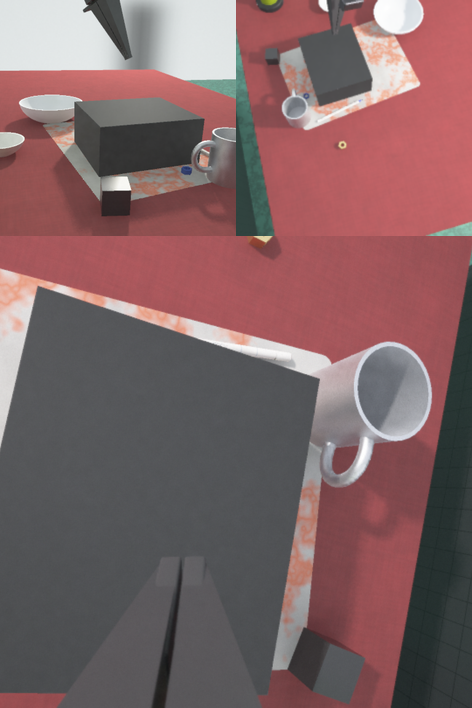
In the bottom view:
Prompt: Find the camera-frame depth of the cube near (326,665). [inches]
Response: 12.1 in

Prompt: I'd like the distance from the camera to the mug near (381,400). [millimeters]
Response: 339 mm

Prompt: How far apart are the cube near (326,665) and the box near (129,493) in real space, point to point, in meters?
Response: 0.211 m

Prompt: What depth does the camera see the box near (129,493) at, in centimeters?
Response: 20.5 cm

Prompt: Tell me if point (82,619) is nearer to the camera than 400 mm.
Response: Yes

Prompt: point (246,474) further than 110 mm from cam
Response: Yes

